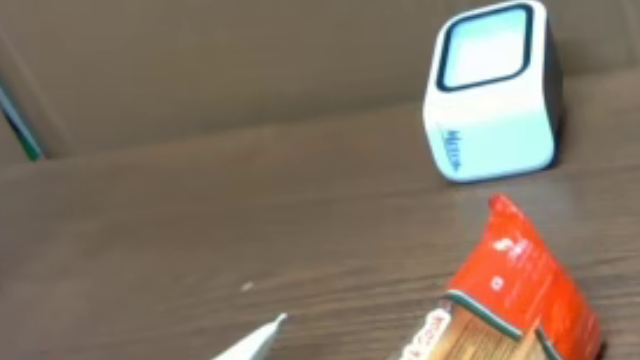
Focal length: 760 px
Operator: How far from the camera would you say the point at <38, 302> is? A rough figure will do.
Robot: 675 millimetres
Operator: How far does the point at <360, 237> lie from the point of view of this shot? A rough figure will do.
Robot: 543 millimetres
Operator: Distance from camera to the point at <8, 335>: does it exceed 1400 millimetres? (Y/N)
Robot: N
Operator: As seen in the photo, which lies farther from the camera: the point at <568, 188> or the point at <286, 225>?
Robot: The point at <286, 225>
